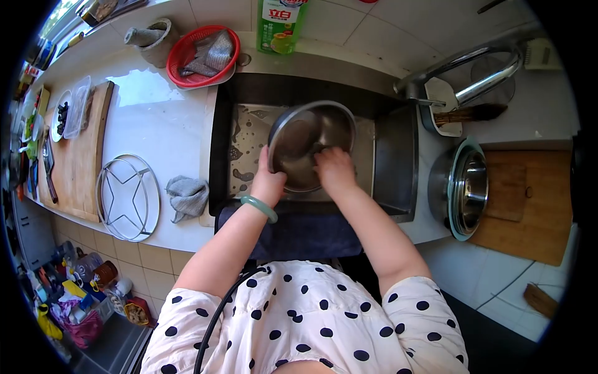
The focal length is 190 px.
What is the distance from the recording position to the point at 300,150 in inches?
18.32

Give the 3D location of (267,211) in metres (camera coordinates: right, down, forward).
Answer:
(-0.044, 0.054, 0.322)

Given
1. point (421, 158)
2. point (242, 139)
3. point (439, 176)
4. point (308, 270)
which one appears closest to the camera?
point (308, 270)

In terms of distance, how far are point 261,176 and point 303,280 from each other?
20.3 cm

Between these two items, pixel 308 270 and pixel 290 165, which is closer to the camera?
pixel 308 270

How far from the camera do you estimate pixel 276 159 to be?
1.263 ft

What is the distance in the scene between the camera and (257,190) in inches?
12.98

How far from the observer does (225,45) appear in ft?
1.049

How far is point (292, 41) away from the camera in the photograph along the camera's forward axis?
0.342 m

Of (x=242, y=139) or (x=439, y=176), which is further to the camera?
(x=242, y=139)

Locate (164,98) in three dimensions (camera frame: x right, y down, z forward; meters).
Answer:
(-0.311, -0.198, 0.356)

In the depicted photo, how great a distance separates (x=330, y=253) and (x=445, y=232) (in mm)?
409

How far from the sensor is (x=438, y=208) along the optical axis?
0.455 m

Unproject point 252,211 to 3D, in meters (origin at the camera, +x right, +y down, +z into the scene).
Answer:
(-0.068, 0.053, 0.312)

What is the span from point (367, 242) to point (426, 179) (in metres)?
0.346

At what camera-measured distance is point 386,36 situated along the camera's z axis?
37.9cm

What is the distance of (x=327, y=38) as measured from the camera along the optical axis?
0.415 meters

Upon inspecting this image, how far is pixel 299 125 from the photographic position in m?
0.451

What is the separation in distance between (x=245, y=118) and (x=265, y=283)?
1.703ft

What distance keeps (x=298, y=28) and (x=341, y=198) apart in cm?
36.3

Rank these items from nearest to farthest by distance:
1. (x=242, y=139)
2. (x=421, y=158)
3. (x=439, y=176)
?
1. (x=439, y=176)
2. (x=421, y=158)
3. (x=242, y=139)

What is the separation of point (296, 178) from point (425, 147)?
1.355ft

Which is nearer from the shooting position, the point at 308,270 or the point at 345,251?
the point at 308,270
